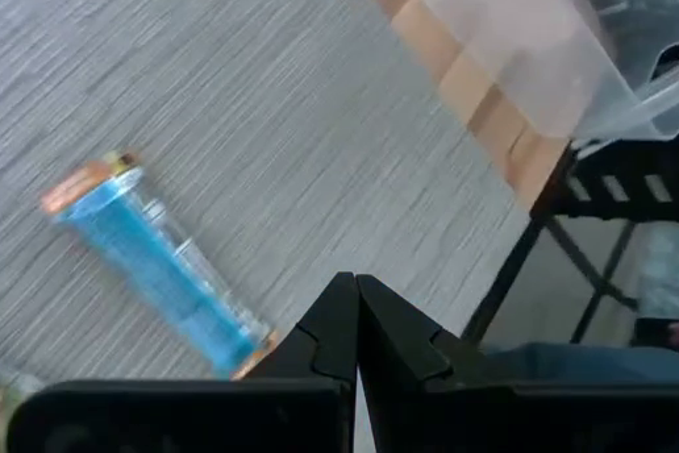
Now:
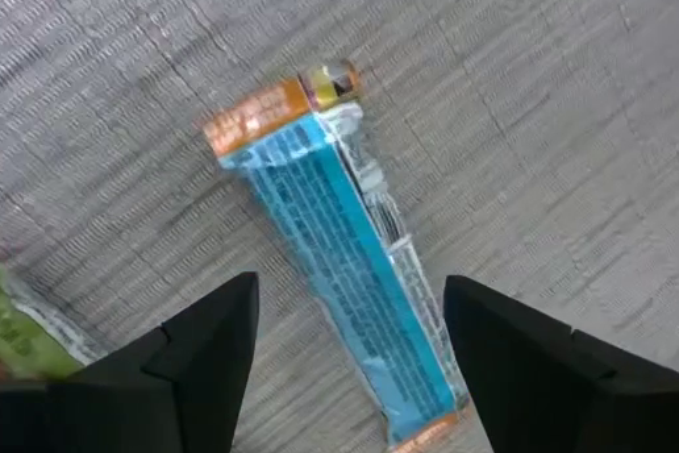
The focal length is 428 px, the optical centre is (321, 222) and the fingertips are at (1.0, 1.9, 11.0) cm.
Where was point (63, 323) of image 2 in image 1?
out of view
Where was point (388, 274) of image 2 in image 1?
[181, 264]
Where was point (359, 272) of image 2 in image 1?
[161, 266]
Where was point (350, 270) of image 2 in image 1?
[155, 267]
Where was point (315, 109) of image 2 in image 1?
[112, 176]
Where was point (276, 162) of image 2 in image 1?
[92, 210]
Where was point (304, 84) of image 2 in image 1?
[103, 163]
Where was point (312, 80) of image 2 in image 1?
[108, 160]
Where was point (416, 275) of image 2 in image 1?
[202, 262]
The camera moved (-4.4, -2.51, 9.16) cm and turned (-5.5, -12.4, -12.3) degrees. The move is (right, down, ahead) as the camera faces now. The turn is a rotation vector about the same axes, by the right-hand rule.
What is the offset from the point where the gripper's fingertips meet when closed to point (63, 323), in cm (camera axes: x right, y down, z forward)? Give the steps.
In image 1: out of view, so can't triangulate
Depth ~ 11.3 cm
Right of the camera = (x - centre x) * depth / focal length = (63 - 321) * 11.3 / 428 = -6.8 cm
Down from the camera = (y - centre y) * depth / focal length = (323 - 222) * 11.3 / 428 = 2.7 cm
Offset = (right, down, depth) - fingertips = (-6.8, 2.7, 11.3) - (1.0, 1.9, 11.0) = (-7.8, 0.8, 0.3) cm
If I closed now, would that point be between the fingertips? no
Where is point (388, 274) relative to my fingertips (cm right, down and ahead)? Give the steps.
In image 1: (181, 264)
Lens distortion: small
Corrected for the turn = (181, 264) rotated by (5.5, 12.4, 12.3) degrees = (277, 202)
Disparity in x = 277 - 388 = -111 px
Pixels from centre = 277 - 321 = -44 px
Depth = (focal length * move right - pixels from centre * move ahead) / disparity = (428 * (-4.4) - (-44) * 9.16) / (-111) = (-1883.2 - (-403.04)) / (-111) = -1480.16 / (-111) = 13.3 cm
Right of the camera = (x - centre x) * depth / focal length = (388 - 321) * 13.3 / 428 = 2.1 cm
Down from the camera = (y - centre y) * depth / focal length = (274 - 222) * 13.3 / 428 = 1.6 cm
Offset = (right, down, depth) - fingertips = (2.1, 1.6, 13.3) - (1.0, 1.9, 11.0) = (1.1, -0.3, 2.3) cm
If I closed now, would that point be between the fingertips? no
